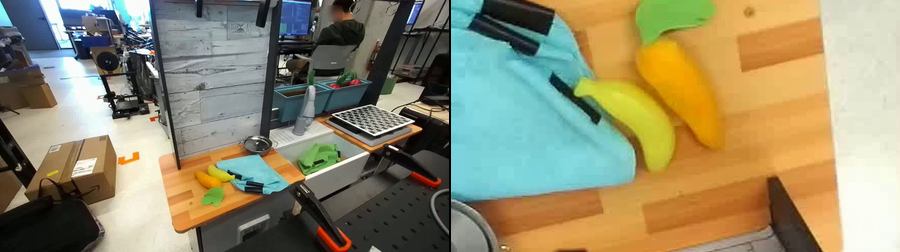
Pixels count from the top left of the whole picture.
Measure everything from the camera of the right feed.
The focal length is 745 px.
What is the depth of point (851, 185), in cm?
124.1
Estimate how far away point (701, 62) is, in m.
0.546
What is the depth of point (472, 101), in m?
0.517
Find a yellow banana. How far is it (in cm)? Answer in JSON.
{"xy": [634, 120], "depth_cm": 52.8}
